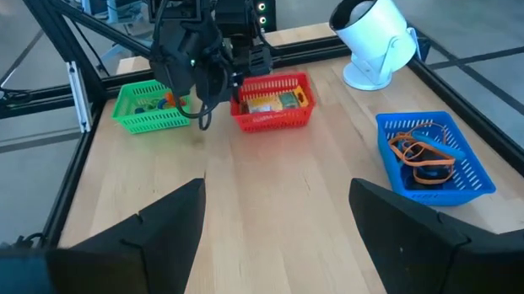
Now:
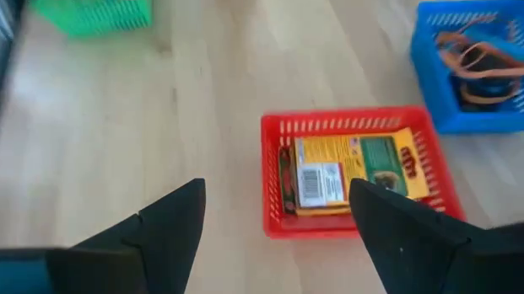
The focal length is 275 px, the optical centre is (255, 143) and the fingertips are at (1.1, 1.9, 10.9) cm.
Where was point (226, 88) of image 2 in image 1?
[242, 171]
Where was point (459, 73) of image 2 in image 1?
[407, 162]
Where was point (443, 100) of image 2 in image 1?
[396, 181]
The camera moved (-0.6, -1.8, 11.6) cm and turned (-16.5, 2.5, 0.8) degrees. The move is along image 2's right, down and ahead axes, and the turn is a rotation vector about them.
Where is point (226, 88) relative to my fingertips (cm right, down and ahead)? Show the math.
Match in image 1: (242, 171)
Lens distortion: small
Corrected for the turn = (242, 171) rotated by (16.5, -2.5, -0.8) degrees = (229, 91)
Parallax in x = 229 - 226 = 3 px, too small to triangulate
Estimated depth ≈ 34.7 cm
Right of the camera = (x - centre x) × depth / focal length = (226 - 255) × 34.7 / 275 = -3.7 cm
Down from the camera = (y - centre y) × depth / focal length = (88 - 143) × 34.7 / 275 = -6.9 cm
From the fingertips = (right, down, depth) - fingertips = (-3.7, -6.9, 34.7) - (1.1, 1.9, 10.9) = (-4.8, -8.8, 23.8) cm
Between the fingers? no
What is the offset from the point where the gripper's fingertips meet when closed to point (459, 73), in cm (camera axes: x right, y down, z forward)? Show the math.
Match in image 1: (407, 162)
Lens distortion: small
Corrected for the turn = (407, 162) rotated by (16.5, -2.5, -0.8) degrees = (395, 80)
Parallax in x = 395 - 459 = -64 px
Pixels from centre = 395 - 255 = 140 px
Depth = (focal length × move right - pixels from centre × move ahead) / parallax = (275 × (-0.6) - 140 × 11.6) / (-64) = (-165 - 1624) / (-64) = -1789 / (-64) = 28.0 cm
Right of the camera ≈ 21.1 cm
Down from the camera ≈ -7.3 cm
From the fingertips = (right, down, depth) - fingertips = (21.1, -7.3, 28.0) - (1.1, 1.9, 10.9) = (20.0, -9.2, 17.1) cm
Between the fingers? no
